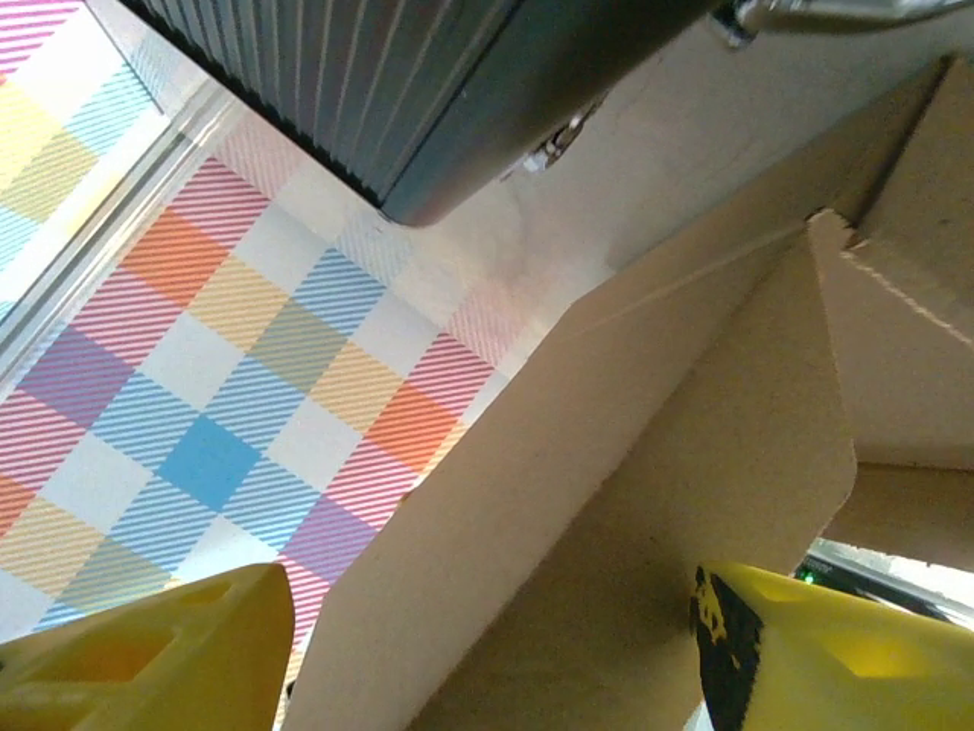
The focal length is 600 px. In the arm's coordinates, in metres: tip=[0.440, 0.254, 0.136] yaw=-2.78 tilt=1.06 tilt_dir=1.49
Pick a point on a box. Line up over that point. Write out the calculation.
Box: at (674, 430)
Where the gripper would land: (879, 47)
Gap right in the picture ≈ 0.011 m (measured in the arm's xy plane; from this camera angle, the point appears left of the landing spot)
Gap up in the picture ≈ -0.008 m
Picture right, in the arm's axes = (cos(yaw), sin(yaw)) = (cos(-2.78), sin(-2.78)) = (-0.935, -0.354)
Picture up, in the arm's axes = (-sin(yaw), cos(yaw)) = (0.354, -0.935)
Move = gap right × picture right + gap up × picture up = 0.011 × (-0.935, -0.354) + (-0.008) × (0.354, -0.935) = (-0.013, 0.004) m
Target = tip + move = (0.440, 0.254) + (-0.013, 0.004) = (0.427, 0.258) m
Length of the move = √((-0.013)² + 0.004²) = 0.014 m
Already lined up (within 0.02 m)? 0.014 < 0.02, so yes
